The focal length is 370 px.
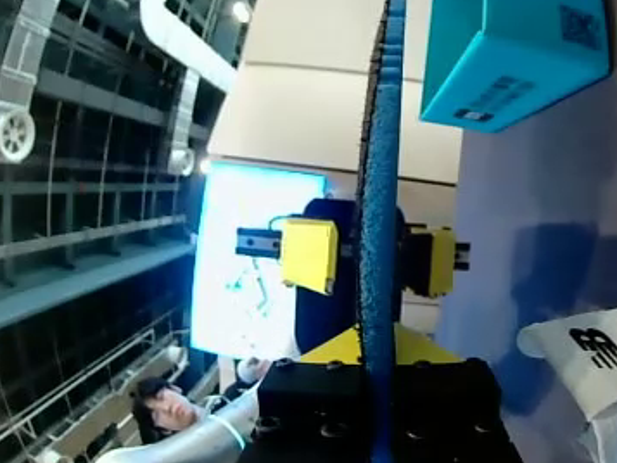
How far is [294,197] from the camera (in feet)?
5.959

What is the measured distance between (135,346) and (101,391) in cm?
123.9

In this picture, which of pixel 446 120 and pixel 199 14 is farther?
pixel 199 14

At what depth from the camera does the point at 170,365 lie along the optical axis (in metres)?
7.142

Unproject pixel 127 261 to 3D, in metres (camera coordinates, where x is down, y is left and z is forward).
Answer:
(0.587, 3.188, 5.793)

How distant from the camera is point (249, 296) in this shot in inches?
73.61

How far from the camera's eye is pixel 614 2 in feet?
0.669

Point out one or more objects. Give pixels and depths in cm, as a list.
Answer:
- insole (381, 197): 8.2 cm

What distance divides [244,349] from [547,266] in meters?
1.766

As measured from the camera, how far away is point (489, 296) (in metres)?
0.533

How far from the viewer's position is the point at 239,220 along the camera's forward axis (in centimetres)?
185.5

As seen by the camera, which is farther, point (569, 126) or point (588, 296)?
point (569, 126)

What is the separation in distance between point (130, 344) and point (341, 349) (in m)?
7.351

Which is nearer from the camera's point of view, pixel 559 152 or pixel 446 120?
pixel 559 152

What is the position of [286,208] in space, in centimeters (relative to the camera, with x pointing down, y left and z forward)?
(-11.5, 11.3, 182.3)

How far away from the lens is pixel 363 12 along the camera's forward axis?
6.481ft

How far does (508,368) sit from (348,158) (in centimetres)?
156.5

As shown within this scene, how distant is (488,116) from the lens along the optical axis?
1.567 ft
